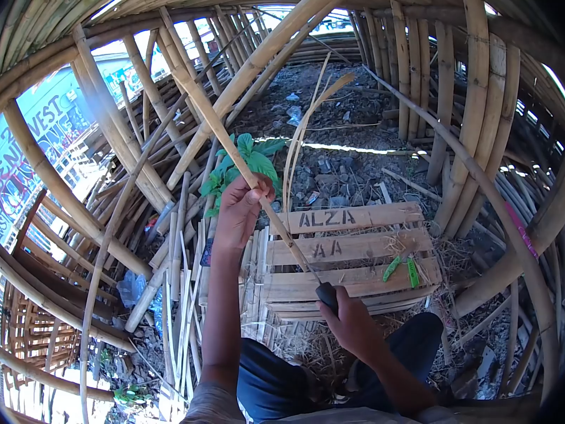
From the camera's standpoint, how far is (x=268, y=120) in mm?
2158

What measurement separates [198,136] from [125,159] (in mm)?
611

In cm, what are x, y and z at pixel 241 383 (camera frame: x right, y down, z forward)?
(-10.3, 46.2, 44.0)

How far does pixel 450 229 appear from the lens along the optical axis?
0.93 metres

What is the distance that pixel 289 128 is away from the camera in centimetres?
194.7

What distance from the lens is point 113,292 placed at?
44.36 inches

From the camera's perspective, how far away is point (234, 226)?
310 millimetres

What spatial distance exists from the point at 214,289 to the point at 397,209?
692mm

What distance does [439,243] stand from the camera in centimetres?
94.3

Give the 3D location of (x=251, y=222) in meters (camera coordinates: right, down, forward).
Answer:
(-0.051, 0.018, 0.361)

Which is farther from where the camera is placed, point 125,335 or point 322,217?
point 125,335

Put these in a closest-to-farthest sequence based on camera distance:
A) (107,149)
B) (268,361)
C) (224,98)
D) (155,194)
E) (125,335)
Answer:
1. (268,361)
2. (224,98)
3. (125,335)
4. (155,194)
5. (107,149)

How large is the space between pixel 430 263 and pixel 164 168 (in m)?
1.85

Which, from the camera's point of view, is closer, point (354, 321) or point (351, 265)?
point (354, 321)

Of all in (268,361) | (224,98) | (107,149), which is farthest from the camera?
(107,149)

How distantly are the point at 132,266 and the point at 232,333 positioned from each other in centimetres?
115.0

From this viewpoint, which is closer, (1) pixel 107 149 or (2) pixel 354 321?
(2) pixel 354 321

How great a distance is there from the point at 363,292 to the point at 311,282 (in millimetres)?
165

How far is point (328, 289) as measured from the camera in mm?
370

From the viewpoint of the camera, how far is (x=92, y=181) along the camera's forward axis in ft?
6.61

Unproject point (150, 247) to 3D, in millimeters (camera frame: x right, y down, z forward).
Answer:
(-972, 269, 1378)

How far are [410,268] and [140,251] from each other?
5.588 feet

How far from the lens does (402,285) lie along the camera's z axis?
57.5 centimetres
